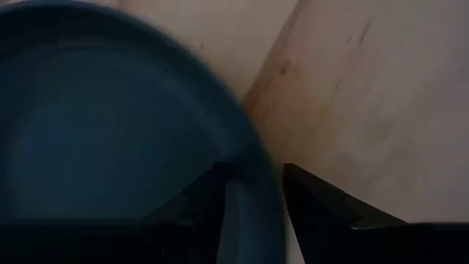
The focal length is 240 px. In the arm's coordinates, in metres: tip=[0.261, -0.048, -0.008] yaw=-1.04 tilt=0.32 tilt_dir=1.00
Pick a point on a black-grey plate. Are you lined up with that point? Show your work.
Black-grey plate: pixel (103, 125)
Going straight down, the gripper lands at: (258, 175)
Offset right in the picture ≈ -0.078 m
Offset up in the picture ≈ 0.023 m
Picture right, in the arm's axes = (cos(yaw), sin(yaw)) = (cos(-1.04), sin(-1.04)) = (0.506, -0.862)
Picture up, in the arm's axes = (-sin(yaw), cos(yaw)) = (0.862, 0.506)
Move = offset right * picture right + offset up * picture up = -0.078 * (0.506, -0.862) + 0.023 * (0.862, 0.506) = (-0.020, 0.079) m
New position = tip + move = (0.261, -0.048) + (-0.020, 0.079) = (0.241, 0.031) m
Distance to move = sqrt((-0.020)^2 + 0.079^2) = 0.081 m
Lined up (within 0.02 m)? 0.081 >= 0.02, so no
